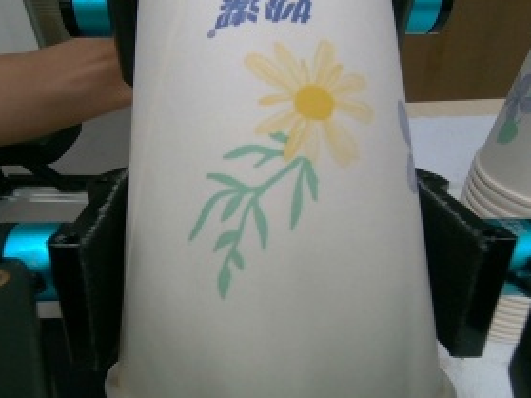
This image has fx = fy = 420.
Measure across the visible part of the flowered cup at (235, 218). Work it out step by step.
Actual span ≈ 5.2 cm
Endpoints: (128, 218), (419, 218)
Span in pixels = 419 - 128 = 291 px
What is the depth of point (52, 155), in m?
0.40
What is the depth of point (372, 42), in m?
0.07
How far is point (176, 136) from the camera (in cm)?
6.8
